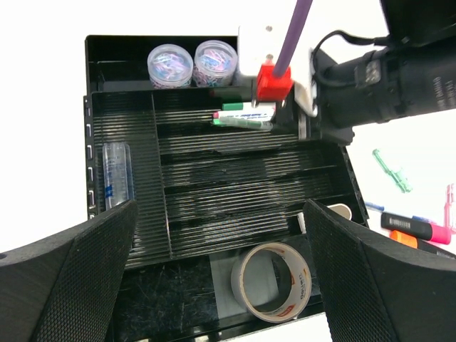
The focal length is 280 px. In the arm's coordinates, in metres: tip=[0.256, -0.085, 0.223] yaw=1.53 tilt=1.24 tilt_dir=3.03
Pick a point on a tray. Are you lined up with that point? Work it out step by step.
Tray: pixel (125, 117)
Going straight down, the gripper lands at: (192, 256)
Offset right in the image ≈ -0.099 m
Offset up in the image ≈ 0.179 m
Image right, in the arm's axes = (cos(yaw), sin(yaw)) = (cos(1.53), sin(1.53)) = (0.041, 0.999)
Image up, in the arm's axes = (-sin(yaw), cos(yaw)) = (-0.999, 0.041)
Move = offset right × image right + offset up × image up = -0.099 × (0.041, 0.999) + 0.179 × (-0.999, 0.041) = (-0.183, -0.092) m
Target = tip + move = (0.256, -0.085) + (-0.183, -0.092) = (0.073, -0.177) m
Length of the move = √((-0.183)² + (-0.092)²) = 0.205 m
Lined up (within 0.02 m)? 0.205 ≥ 0.02, so no
